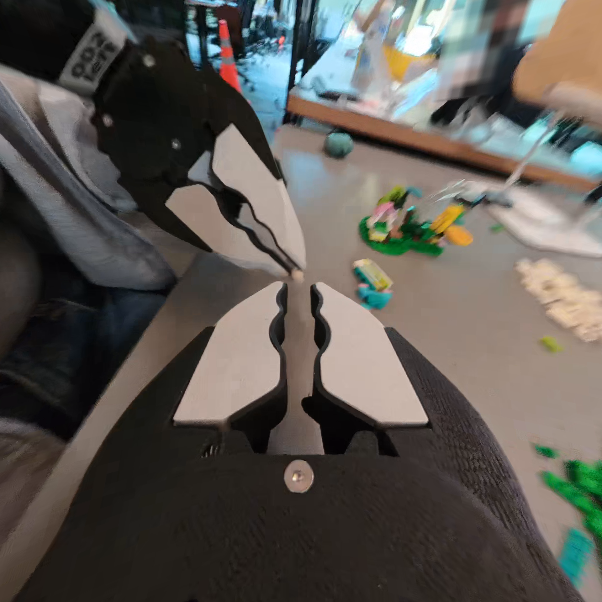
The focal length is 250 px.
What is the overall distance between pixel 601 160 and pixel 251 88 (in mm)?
4140

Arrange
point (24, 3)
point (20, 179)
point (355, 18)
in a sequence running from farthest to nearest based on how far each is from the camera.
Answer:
1. point (355, 18)
2. point (20, 179)
3. point (24, 3)

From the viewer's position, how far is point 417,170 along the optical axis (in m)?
0.530

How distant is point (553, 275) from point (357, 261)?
28.1 centimetres

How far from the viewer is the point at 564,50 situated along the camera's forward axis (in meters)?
0.377

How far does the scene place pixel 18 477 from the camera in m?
0.174

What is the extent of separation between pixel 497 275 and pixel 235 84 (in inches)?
131.43

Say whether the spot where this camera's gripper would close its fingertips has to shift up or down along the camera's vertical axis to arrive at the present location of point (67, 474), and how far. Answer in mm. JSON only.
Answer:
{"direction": "down", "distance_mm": 94}

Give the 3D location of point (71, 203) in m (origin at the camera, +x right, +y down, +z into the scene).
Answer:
(-0.207, -0.089, 0.228)

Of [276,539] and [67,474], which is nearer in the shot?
[276,539]

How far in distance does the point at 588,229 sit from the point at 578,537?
1.925 feet

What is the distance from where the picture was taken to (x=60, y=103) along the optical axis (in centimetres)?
19.8

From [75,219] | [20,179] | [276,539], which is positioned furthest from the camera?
[75,219]

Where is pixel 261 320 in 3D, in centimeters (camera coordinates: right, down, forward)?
(-1.5, 0.8, 9.8)

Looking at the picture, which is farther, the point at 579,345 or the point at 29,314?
the point at 579,345

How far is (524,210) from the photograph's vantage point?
45.9 cm

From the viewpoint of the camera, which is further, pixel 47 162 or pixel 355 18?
pixel 355 18

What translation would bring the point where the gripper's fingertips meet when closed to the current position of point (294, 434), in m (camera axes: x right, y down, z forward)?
(-0.004, 0.090, 0.011)

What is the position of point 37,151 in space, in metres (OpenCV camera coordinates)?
(-0.201, -0.114, 0.193)

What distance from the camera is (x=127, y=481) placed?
0.052 metres

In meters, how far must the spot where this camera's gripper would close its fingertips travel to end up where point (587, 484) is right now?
0.217

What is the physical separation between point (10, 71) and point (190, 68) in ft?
0.538

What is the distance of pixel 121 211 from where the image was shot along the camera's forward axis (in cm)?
27.4

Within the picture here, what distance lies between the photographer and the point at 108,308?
11.90 inches

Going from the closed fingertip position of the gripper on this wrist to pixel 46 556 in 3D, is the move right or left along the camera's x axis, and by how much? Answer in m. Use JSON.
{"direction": "left", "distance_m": 0.043}

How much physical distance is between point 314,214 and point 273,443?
0.896 feet

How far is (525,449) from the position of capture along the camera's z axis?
6.89 inches
